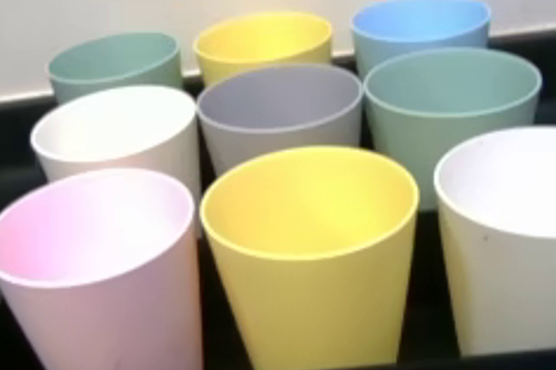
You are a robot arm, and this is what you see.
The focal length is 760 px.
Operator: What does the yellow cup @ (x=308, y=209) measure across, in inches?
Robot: 2.5 inches
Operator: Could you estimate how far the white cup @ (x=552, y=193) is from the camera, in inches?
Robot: 11.2 inches
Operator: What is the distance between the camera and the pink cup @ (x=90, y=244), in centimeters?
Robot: 30.0 centimeters
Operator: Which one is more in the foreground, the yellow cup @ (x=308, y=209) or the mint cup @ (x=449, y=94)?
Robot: the yellow cup
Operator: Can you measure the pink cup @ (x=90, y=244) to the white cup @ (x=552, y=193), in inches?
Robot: 7.0 inches
